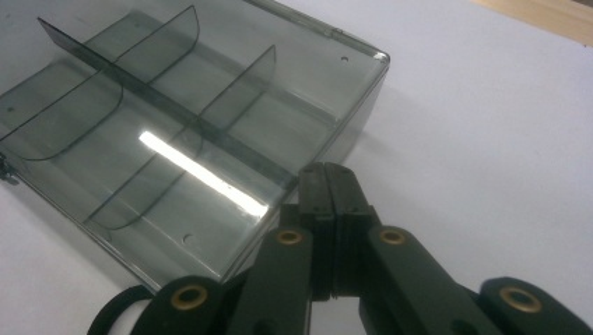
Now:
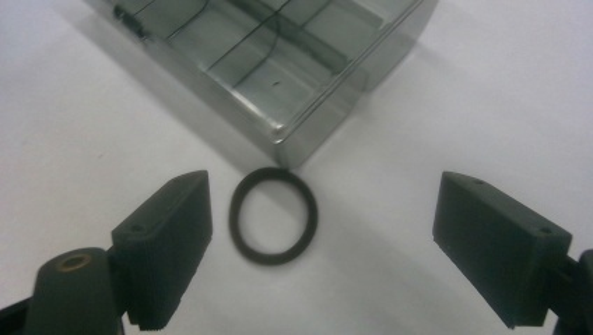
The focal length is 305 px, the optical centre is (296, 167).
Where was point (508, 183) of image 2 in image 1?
hidden
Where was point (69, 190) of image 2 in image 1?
out of view
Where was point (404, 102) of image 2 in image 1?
hidden
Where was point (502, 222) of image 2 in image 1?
on the gripper
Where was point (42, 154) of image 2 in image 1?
out of view
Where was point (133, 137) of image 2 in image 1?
out of view
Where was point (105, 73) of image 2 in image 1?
out of view
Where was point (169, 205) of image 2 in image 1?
on the gripper
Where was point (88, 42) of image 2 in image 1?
out of view
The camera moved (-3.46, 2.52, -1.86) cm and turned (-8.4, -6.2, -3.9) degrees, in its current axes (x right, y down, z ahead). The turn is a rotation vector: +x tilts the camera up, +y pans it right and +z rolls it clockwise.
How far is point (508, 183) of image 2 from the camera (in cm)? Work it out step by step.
Match in image 1: hidden, so can't triangulate
Depth by eye ~ 15.2 cm
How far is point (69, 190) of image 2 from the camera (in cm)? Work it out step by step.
Match in image 1: out of view, so can't triangulate
Depth by eye ~ 15.9 cm
